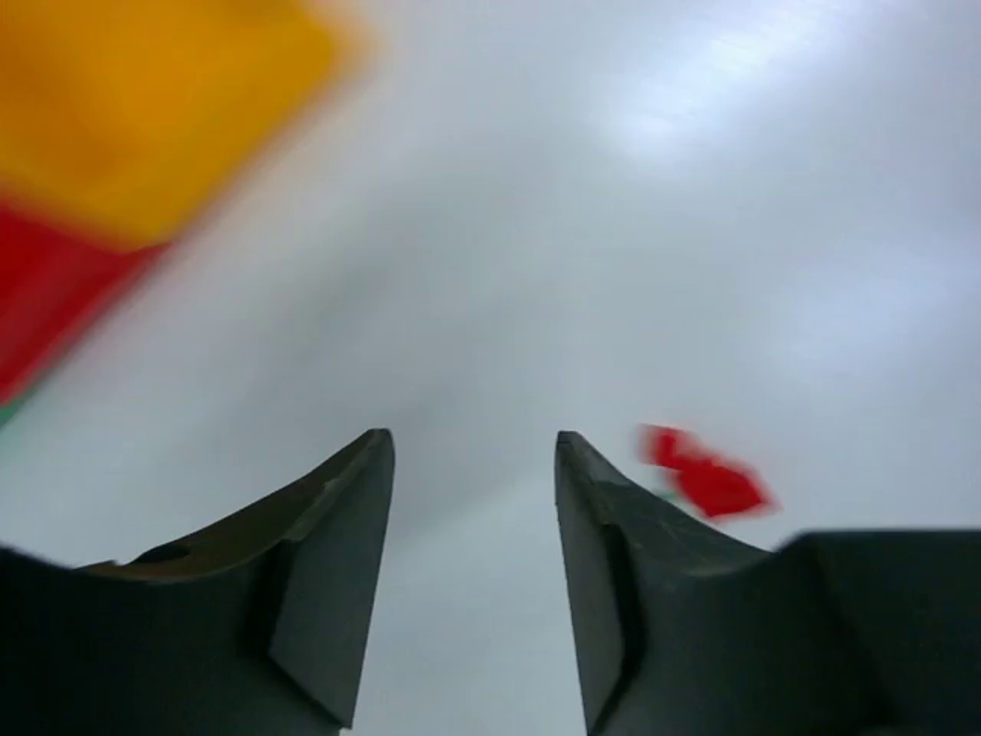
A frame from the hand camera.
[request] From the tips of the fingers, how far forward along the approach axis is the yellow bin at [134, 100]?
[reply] 0.170m
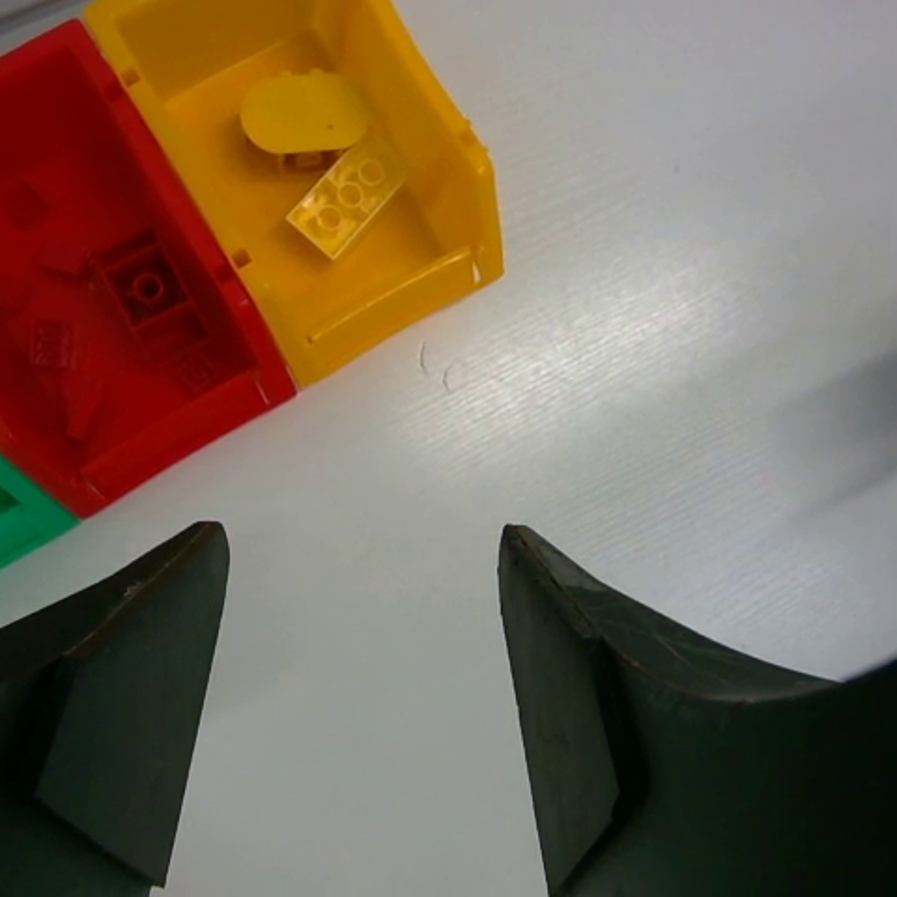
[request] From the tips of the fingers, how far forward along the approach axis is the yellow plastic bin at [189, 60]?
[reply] 0.290m
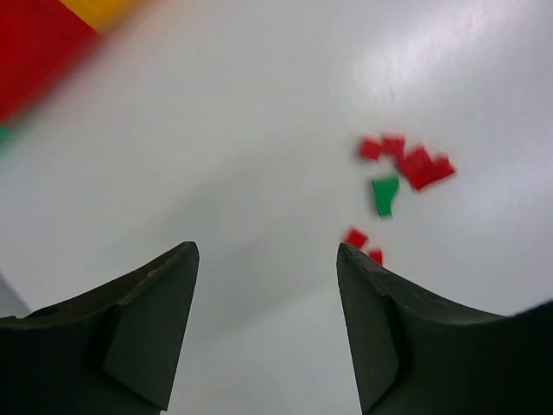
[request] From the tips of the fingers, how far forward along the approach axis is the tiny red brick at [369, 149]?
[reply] 0.124m
